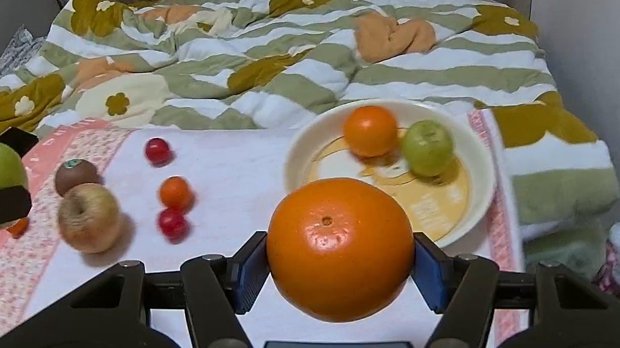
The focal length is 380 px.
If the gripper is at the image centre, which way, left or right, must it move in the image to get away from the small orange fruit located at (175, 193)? right
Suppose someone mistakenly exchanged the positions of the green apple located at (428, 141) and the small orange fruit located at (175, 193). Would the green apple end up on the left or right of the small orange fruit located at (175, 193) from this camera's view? left
